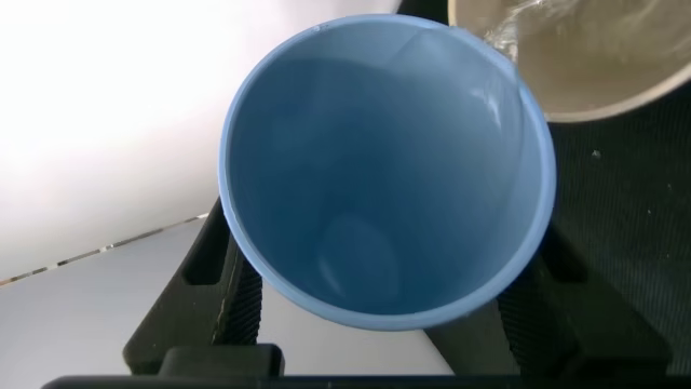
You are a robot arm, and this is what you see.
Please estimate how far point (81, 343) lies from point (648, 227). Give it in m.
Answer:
approx. 0.396 meters
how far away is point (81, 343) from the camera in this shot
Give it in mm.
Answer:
approx. 277 millimeters
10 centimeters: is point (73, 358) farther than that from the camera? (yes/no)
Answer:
yes
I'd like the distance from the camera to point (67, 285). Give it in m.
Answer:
approx. 0.296 meters
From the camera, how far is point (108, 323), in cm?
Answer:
approx. 29.1 centimeters
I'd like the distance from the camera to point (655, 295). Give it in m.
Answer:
approx. 0.188 meters
